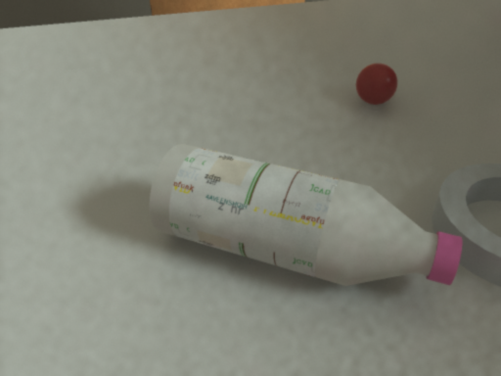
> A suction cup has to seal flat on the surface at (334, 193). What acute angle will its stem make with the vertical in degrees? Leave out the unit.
5
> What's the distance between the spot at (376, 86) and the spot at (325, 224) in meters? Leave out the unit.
0.245
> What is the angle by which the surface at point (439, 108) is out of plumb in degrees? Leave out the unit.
90
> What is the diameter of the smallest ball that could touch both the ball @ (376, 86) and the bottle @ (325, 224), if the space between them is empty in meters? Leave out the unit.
0.187
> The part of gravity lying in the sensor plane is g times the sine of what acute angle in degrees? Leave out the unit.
50
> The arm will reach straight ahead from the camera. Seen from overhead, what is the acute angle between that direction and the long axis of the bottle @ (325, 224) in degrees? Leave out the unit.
68
